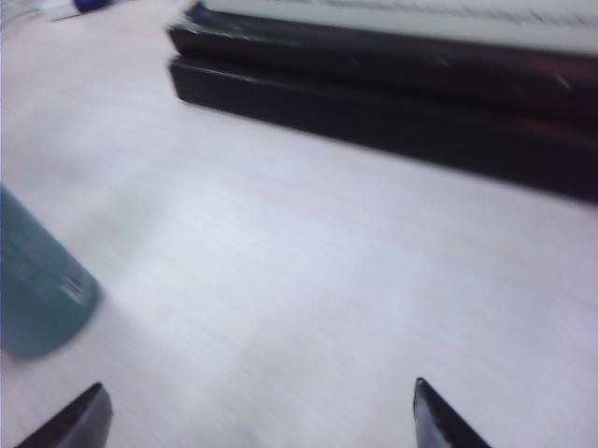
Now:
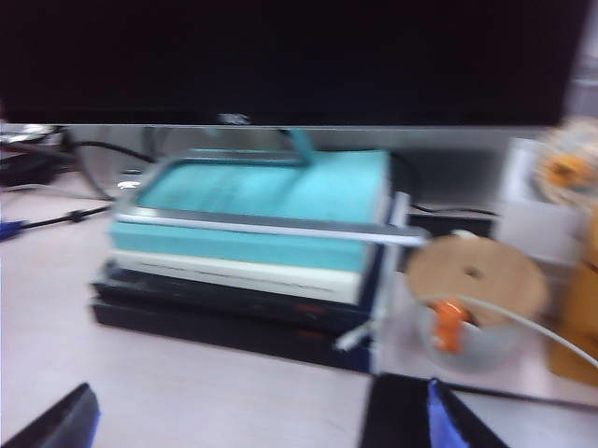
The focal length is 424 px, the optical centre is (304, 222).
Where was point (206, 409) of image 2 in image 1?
[326, 233]
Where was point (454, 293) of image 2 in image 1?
out of view
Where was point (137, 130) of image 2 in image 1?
out of view
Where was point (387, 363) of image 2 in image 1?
out of view
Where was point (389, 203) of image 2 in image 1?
out of view
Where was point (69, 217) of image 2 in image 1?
out of view
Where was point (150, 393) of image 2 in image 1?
[240, 197]
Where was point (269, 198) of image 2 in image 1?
out of view
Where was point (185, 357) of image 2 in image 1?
[297, 155]
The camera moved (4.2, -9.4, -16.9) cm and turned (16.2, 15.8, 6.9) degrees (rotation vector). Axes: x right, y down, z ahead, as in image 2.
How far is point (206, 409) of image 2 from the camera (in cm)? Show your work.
Same point in image 1: (326, 233)
Lens distortion: small
Without the rotation = (326, 233) rotated by (-16.2, -15.8, -6.9) degrees = (214, 364)
Disparity in y = 364 − 409 = -45 px
Pixels from centre = 364 − 222 = 142 px
Depth = (focal length × move down − pixels from centre × move ahead) / disparity = (424 × (-9.4) − 142 × (-16.9)) / (-45) = (-3985.6 − (-2399.8)) / (-45) = -1585.8 / (-45) = 35.2 cm
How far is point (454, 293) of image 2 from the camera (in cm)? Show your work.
Same point in image 1: out of view, so can't triangulate
Depth ≈ 32.5 cm
